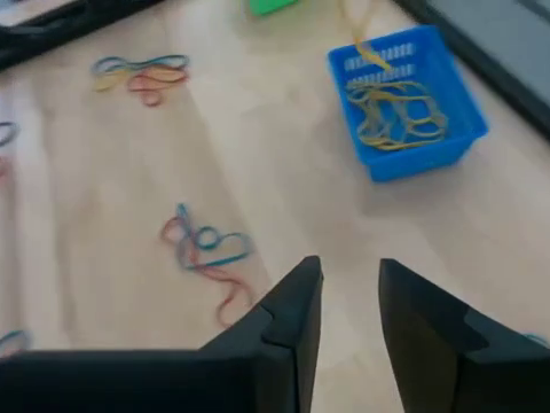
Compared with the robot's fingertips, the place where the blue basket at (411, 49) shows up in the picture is higher.
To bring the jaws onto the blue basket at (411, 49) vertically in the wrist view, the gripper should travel 7.6 cm up.
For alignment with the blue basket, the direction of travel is right.
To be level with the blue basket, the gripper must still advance 34.0 cm.
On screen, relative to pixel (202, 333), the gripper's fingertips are higher.
